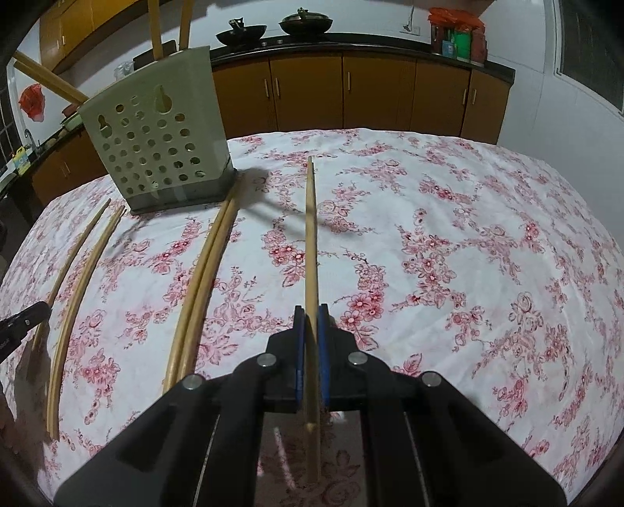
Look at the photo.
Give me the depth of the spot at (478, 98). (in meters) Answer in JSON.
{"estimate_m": 0.984}

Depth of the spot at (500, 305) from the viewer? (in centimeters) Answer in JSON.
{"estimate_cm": 12.2}

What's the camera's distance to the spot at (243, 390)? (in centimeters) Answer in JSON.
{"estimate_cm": 6.3}

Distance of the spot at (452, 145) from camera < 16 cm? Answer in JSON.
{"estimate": false}

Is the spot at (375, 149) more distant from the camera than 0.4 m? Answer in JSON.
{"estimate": false}

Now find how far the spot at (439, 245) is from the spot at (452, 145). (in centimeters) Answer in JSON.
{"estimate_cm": 23.4}

